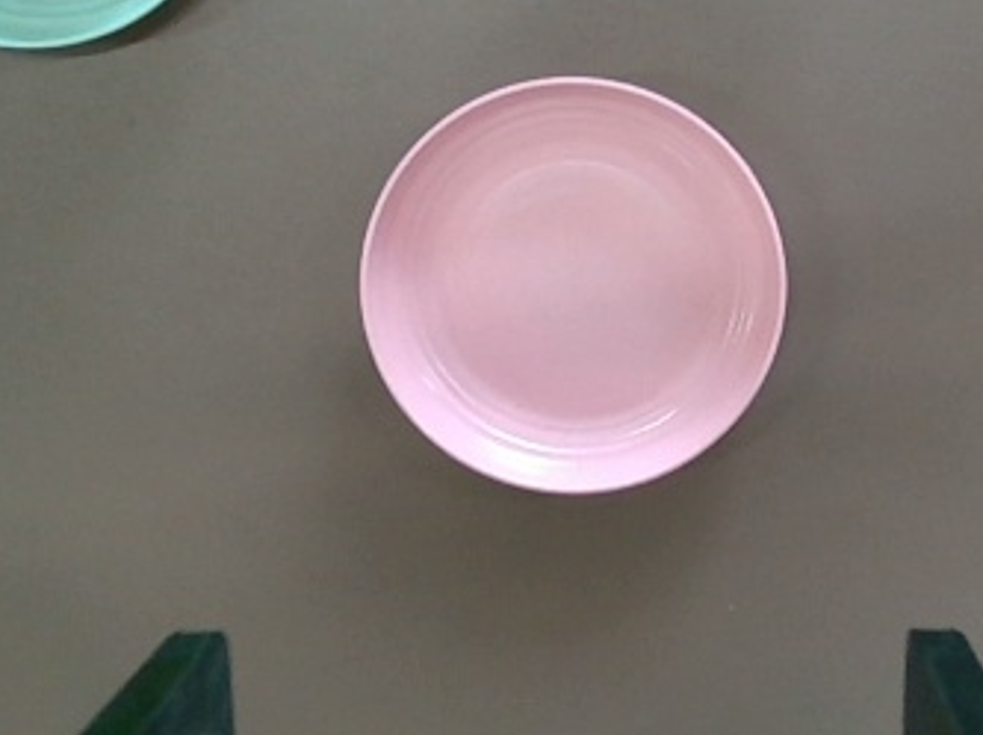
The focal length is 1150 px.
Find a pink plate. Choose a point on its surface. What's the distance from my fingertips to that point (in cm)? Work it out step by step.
Where the fingertips would meet: at (572, 657), depth ≈ 16.4 cm
Pink plate: at (574, 284), depth ≈ 55.5 cm
Ahead = object depth - fingertip depth = 55.5 - 16.4 = 39.1 cm
Right of the fingertips ≈ -2.3 cm
Down from the fingertips ≈ -3.3 cm
Total distance = √(ahead² + right² + down²) = √(39.1² + (-2.3)² + (-3.3)²) = 39.3 cm
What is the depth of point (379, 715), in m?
0.588
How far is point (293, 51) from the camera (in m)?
0.538
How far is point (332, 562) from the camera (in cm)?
57.5
